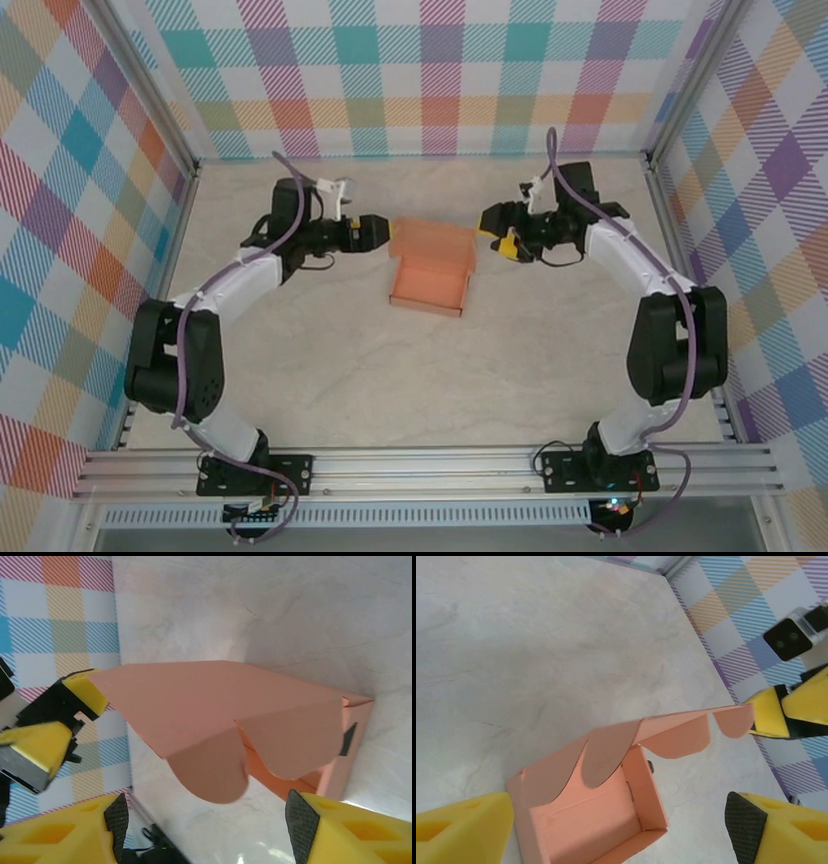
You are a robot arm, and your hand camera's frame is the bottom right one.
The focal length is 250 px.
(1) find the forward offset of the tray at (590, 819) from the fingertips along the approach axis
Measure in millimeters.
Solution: approx. 126 millimeters
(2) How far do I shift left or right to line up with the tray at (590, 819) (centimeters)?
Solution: 3.0 centimeters to the left
